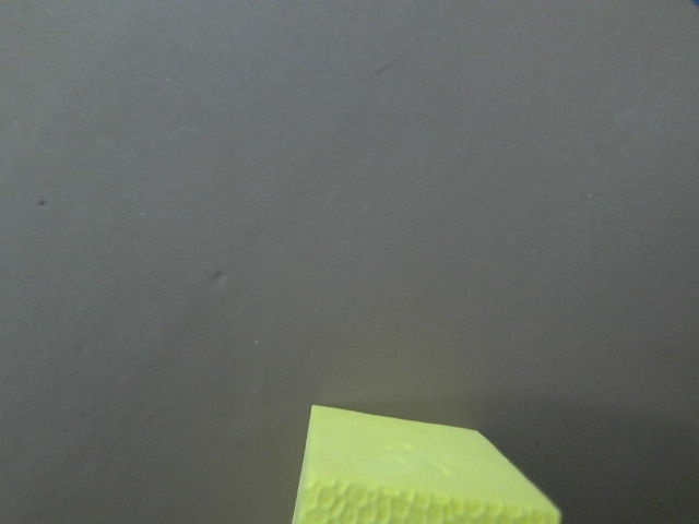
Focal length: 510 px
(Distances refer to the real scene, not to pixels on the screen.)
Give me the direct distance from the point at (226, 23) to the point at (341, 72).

4.4cm

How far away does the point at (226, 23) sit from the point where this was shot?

17.8cm

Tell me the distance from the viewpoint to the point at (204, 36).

17.8cm

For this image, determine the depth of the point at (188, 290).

17.5cm

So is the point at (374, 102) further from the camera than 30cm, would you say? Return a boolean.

false

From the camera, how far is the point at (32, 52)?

17.4cm

